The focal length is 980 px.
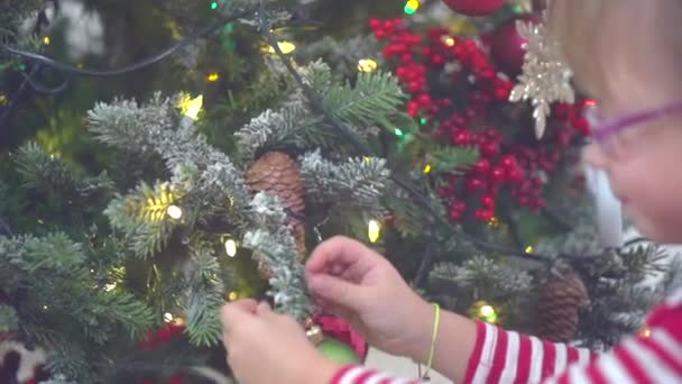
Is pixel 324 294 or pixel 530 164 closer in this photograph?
pixel 324 294

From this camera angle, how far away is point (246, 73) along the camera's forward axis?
0.83 metres

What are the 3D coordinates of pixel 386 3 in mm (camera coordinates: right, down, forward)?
(44, -183, 958)

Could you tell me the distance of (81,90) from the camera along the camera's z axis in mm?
856

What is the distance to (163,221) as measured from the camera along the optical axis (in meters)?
0.66

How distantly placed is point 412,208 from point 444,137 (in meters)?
0.13

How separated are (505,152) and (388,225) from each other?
20 centimetres

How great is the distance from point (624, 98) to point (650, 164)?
0.04 metres

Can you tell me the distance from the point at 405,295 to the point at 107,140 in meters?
0.24

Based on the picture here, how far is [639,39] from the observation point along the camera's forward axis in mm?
515

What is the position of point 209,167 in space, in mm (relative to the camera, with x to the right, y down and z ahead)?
(-90, -17, 674)

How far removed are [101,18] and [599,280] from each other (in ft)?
1.67

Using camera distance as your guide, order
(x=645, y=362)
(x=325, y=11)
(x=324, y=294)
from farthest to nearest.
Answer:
(x=325, y=11)
(x=324, y=294)
(x=645, y=362)

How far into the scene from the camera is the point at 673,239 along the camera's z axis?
0.55 metres

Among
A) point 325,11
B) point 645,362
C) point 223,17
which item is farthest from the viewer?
point 325,11

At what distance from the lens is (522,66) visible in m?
0.89

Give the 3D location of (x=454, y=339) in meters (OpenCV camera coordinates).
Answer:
(0.08, 0.11, 0.70)

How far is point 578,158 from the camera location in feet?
3.35

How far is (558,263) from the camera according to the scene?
85 centimetres

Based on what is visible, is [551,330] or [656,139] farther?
[551,330]

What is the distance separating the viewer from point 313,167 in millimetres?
716

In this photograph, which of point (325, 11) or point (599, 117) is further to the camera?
point (325, 11)

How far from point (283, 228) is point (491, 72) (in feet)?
1.12
